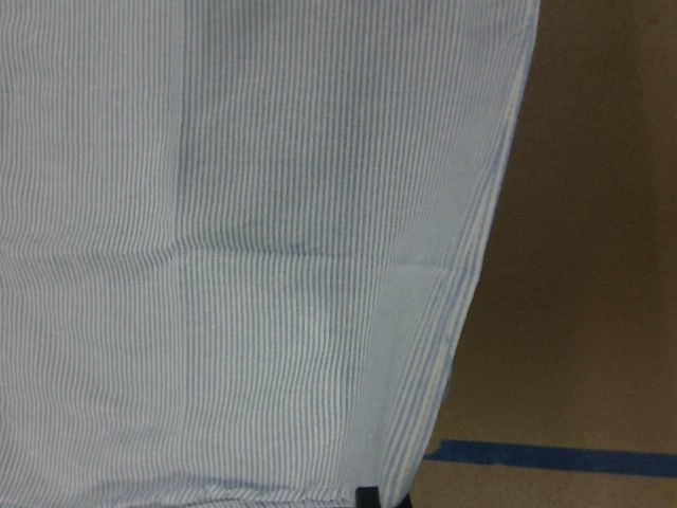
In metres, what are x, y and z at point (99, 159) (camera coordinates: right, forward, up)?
(-0.111, 0.225, 0.043)

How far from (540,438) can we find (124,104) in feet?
0.763

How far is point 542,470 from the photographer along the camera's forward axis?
0.676 ft

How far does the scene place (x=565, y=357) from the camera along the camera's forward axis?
0.659 ft

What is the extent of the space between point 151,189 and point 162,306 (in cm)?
5.3

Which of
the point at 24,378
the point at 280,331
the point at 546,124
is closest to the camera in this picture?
the point at 546,124

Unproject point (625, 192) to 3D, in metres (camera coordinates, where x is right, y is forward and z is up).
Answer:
(0.112, 0.192, 0.024)

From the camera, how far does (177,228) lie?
22.0 cm

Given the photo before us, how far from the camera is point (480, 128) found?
0.633 ft

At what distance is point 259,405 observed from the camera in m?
0.221

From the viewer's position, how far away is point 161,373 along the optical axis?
0.749 ft

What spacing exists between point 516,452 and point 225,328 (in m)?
0.137

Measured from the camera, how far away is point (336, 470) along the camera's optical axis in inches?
8.59

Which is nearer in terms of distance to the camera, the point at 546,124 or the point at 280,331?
the point at 546,124

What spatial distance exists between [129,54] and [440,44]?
0.136 m

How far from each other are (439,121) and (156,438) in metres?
0.193

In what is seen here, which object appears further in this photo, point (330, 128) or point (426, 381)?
point (330, 128)

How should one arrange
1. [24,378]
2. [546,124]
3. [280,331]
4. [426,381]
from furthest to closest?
[24,378]
[280,331]
[546,124]
[426,381]

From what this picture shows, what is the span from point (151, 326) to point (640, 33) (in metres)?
0.238

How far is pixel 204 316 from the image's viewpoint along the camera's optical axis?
0.730 ft

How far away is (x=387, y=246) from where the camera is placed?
0.205 meters

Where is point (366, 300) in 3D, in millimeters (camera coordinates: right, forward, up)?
(11, 209, -20)

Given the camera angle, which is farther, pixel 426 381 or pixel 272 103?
pixel 272 103
